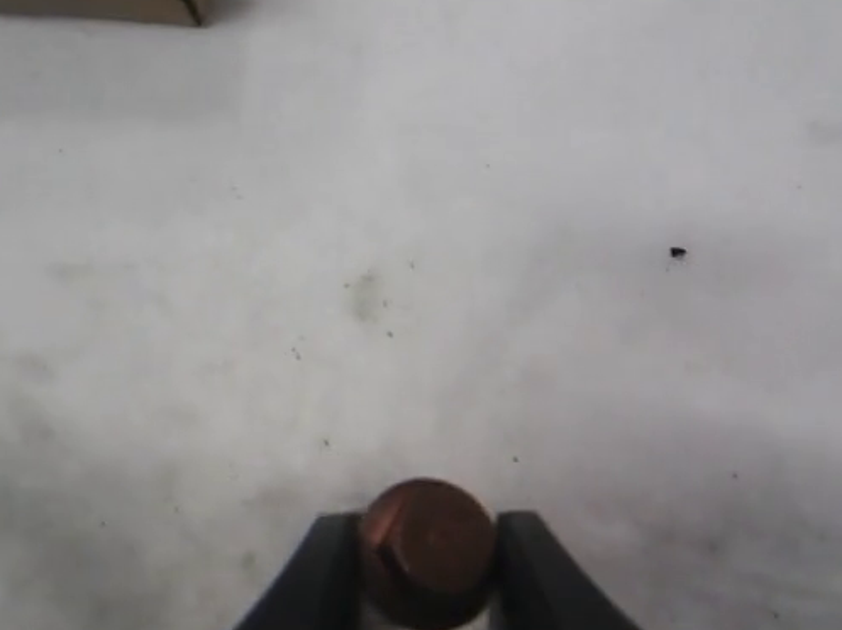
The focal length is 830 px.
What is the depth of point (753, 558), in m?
0.228
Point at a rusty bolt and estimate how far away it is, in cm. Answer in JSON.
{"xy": [427, 532], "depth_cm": 10.6}
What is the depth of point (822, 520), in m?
0.228
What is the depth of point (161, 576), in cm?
23.0
